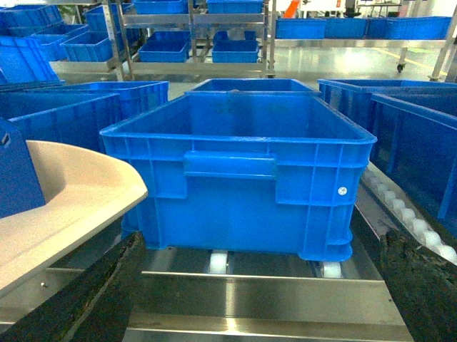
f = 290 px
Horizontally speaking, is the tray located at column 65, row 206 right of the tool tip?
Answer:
No.
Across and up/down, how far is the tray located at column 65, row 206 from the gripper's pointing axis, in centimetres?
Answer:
18.2 cm left, 10.2 cm down.
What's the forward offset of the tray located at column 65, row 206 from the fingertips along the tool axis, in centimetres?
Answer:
15.6 cm.
